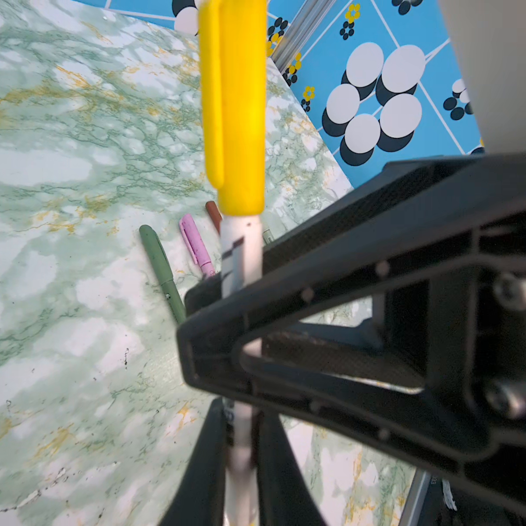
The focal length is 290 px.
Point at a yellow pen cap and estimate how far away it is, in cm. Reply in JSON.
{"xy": [232, 20], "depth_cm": 5.4}
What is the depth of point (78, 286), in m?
0.24
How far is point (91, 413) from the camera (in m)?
0.21
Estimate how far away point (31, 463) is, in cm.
17.9
